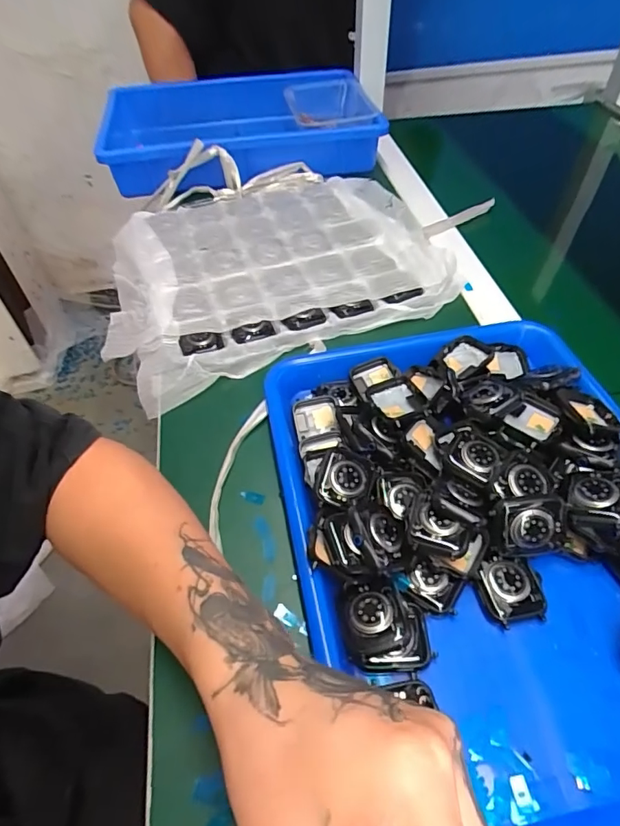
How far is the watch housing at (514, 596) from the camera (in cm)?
29.4
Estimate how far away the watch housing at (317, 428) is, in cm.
37.0
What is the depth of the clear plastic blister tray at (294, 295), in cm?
53.9
